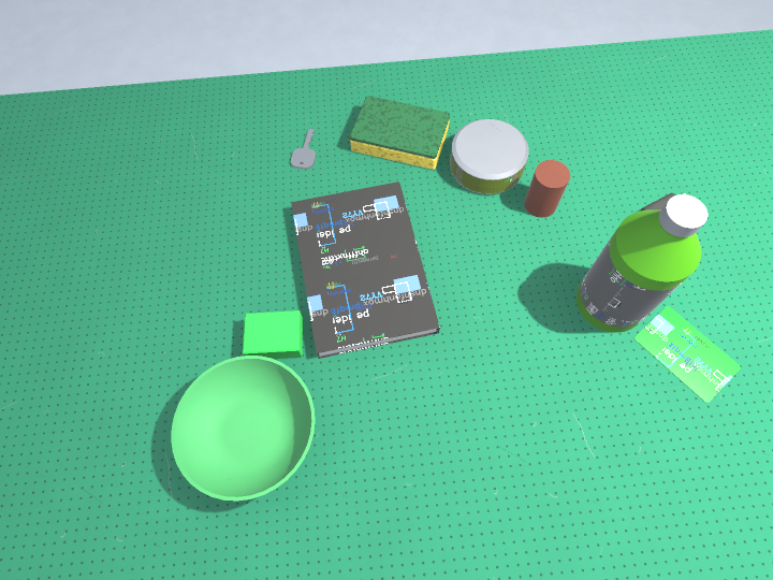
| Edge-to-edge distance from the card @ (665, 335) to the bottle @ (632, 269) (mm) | 7 |
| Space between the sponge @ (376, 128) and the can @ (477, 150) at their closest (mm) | 13 |
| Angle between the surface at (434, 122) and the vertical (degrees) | 90 |
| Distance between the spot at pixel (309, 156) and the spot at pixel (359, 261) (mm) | 162 |
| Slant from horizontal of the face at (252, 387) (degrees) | 35 |
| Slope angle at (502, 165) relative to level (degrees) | 0 |
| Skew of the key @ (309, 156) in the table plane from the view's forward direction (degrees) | 13 |
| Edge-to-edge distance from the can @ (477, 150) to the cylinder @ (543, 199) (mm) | 18 |
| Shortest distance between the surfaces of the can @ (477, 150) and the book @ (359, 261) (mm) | 63 |
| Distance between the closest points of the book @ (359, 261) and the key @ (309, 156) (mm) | 53 |
